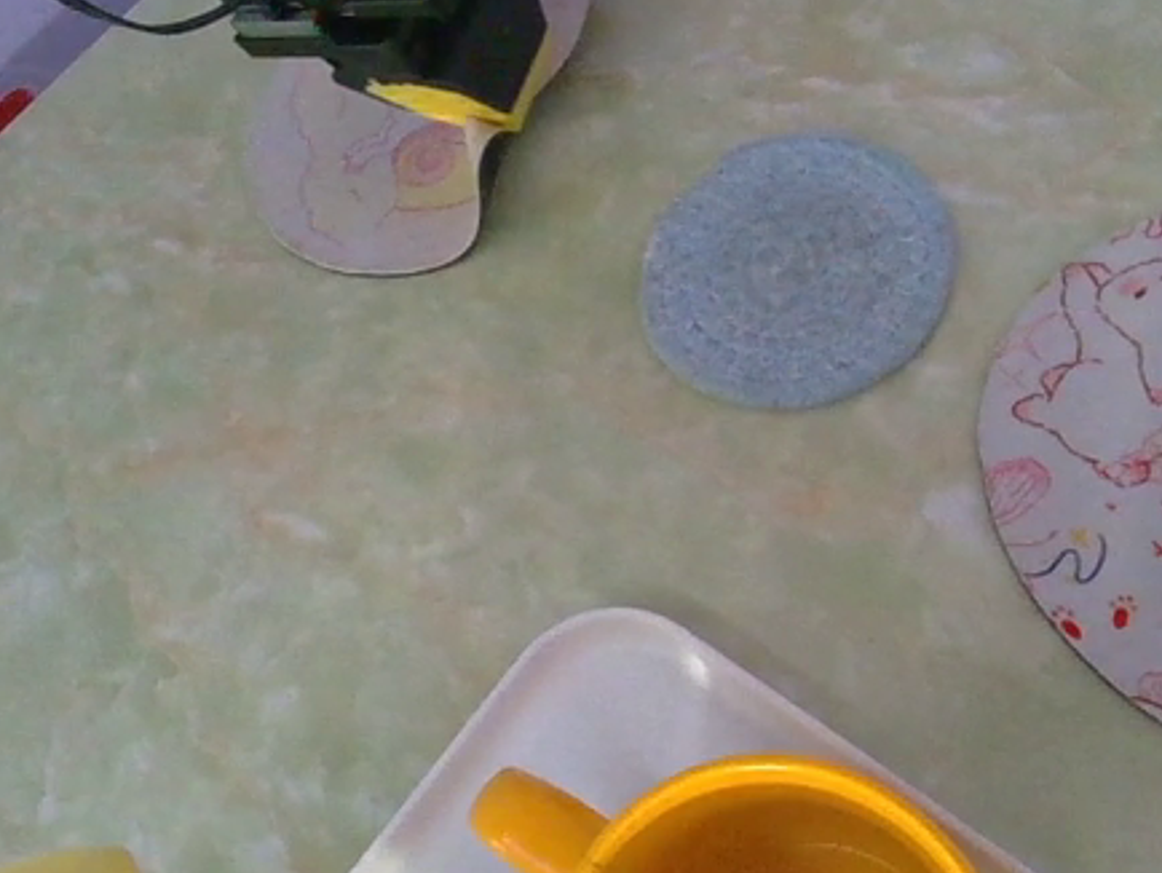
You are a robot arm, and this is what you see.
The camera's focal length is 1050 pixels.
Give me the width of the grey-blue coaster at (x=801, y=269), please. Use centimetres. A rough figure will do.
around 10 cm
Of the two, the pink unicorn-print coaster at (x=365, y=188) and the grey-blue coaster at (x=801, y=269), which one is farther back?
the pink unicorn-print coaster
